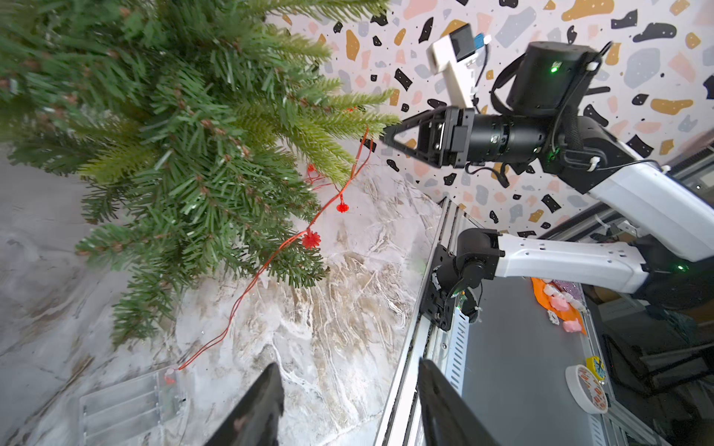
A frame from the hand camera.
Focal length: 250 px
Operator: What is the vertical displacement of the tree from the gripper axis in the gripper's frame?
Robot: Moving 8.7 centimetres up aligns it.
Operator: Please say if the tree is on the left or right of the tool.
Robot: My answer: left.
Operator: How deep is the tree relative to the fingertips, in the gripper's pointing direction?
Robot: 8.9 centimetres ahead.
